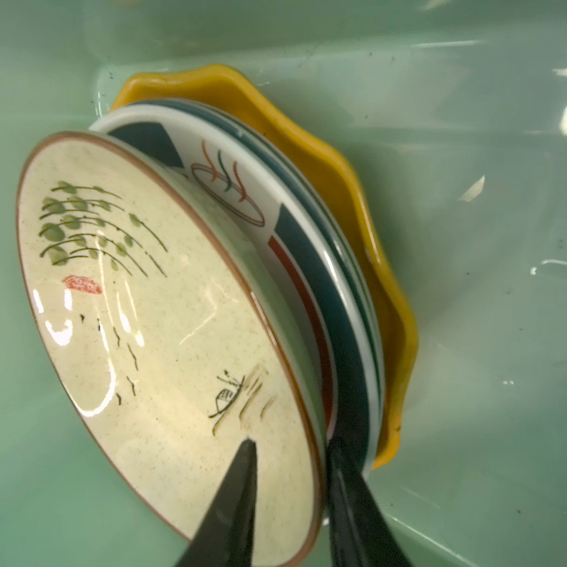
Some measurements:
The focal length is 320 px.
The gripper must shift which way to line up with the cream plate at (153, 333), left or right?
Left.

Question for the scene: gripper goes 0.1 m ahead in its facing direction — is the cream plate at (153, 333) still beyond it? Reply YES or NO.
NO.

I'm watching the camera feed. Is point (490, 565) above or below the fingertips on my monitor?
Below.

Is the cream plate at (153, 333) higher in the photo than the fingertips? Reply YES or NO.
YES.

